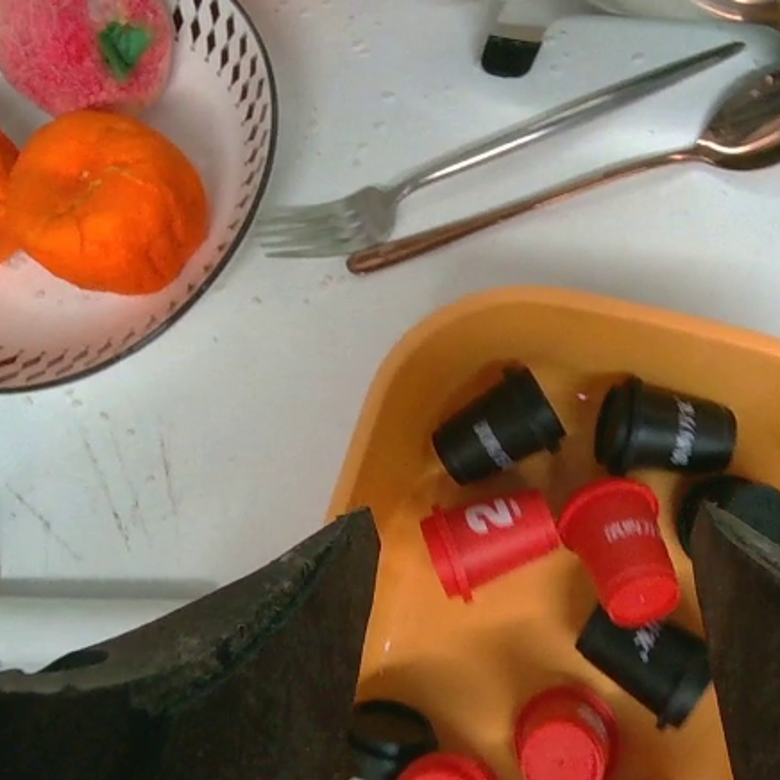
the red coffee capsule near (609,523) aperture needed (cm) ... 3
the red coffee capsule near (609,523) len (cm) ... 5
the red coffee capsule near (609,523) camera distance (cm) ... 23
